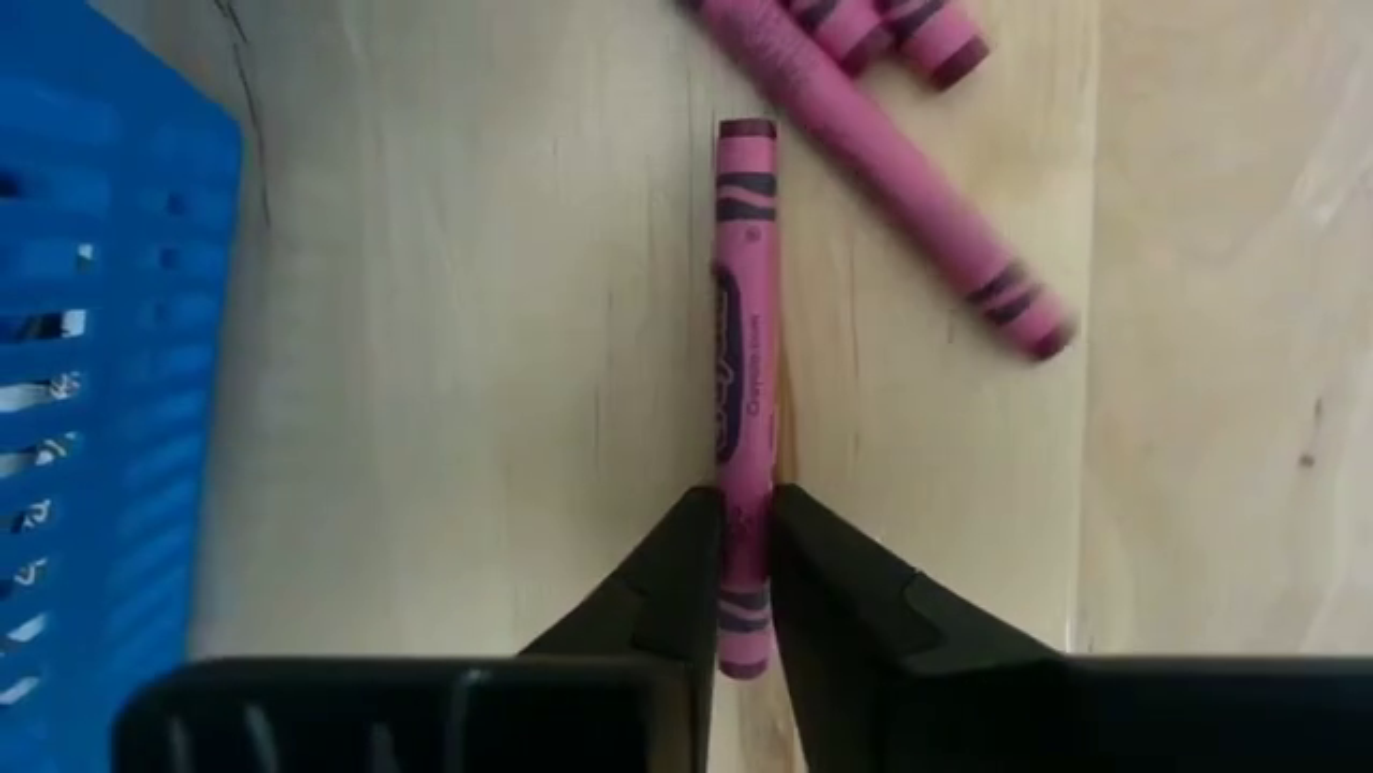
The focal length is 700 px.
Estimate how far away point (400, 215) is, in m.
0.100
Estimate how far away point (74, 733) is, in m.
0.085
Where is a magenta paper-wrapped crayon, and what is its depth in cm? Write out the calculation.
Location: (745, 149)
Opposite edges: (745, 121), (745, 677)
Size in pixels = 677 - 121 = 556 px
True size ≈ 7.8 cm
Distance = focal length · true size / size in pixels = 700 · 7.8 / 556 = 9.8 cm
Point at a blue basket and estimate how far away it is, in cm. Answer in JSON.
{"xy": [121, 151], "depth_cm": 7.4}
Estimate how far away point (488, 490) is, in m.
0.107
